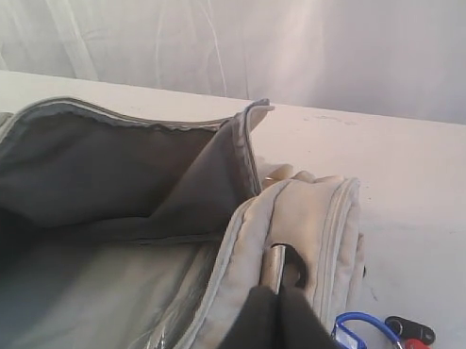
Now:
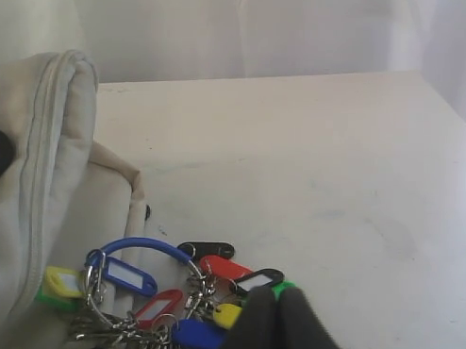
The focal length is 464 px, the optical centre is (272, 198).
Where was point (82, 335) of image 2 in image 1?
out of view
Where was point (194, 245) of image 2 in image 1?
[401, 322]
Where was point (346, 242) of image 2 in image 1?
out of view
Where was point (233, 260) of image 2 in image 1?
[432, 348]
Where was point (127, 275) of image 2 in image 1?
[347, 339]
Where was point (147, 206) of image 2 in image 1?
[364, 267]
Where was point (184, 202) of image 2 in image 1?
[395, 270]
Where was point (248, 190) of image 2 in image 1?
[455, 271]
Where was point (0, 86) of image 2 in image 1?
[299, 211]
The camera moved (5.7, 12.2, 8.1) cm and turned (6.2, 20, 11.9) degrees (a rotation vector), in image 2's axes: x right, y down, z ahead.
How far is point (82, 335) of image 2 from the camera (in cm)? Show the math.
Same point in image 1: out of view, so can't triangulate
Depth ≈ 28.2 cm
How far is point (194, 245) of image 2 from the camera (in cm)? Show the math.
Same point in image 1: (401, 322)
Lens distortion: small
With the camera's turn undone = (401, 322) rotated by (-6.2, -20, -11.9) degrees = (266, 358)
Disparity in y = 358 - 245 = 113 px
Pixels from centre = 358 - 198 = 160 px
Depth = (focal length * move down - pixels from centre * move ahead) / disparity = (464 * 12.2 - 160 * 8.1) / 113 = (5660.8 - 1296) / 113 = 4364.8 / 113 = 38.6 cm
